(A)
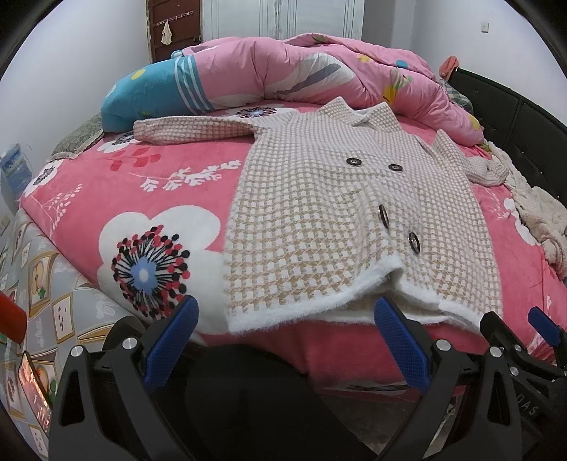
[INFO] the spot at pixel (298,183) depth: 0.29 m
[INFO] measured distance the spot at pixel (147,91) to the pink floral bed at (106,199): 0.46 m
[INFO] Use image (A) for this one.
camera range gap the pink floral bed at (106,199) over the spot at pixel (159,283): 0.09 m
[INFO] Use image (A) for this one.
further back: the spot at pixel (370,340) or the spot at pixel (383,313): the spot at pixel (370,340)
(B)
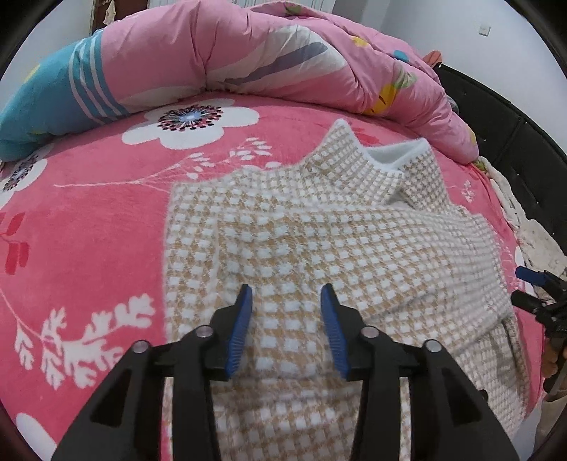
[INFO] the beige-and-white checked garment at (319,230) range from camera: 0.17 m
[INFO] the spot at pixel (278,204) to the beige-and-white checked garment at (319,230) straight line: 0.04 m
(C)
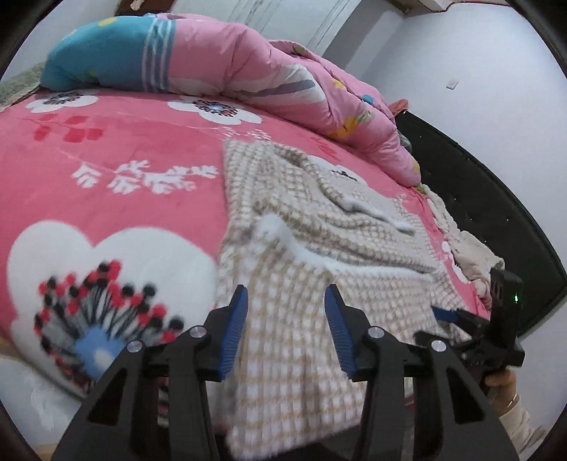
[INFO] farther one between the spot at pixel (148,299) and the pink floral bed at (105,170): the pink floral bed at (105,170)
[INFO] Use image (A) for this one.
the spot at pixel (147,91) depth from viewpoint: 0.49 m
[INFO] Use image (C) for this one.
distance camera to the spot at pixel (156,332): 0.12 m
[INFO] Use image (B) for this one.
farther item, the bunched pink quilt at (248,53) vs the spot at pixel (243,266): the bunched pink quilt at (248,53)
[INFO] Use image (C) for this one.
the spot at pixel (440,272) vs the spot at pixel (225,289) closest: the spot at pixel (225,289)
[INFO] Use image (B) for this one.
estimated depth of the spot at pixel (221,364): 0.06 m
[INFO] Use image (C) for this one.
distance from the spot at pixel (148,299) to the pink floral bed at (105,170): 0.17 m
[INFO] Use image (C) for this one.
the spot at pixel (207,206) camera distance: 0.22 m
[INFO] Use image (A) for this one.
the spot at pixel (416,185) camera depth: 0.33 m
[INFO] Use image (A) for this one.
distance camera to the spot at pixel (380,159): 0.37 m
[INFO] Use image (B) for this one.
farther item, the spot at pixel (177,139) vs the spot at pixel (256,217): the spot at pixel (177,139)
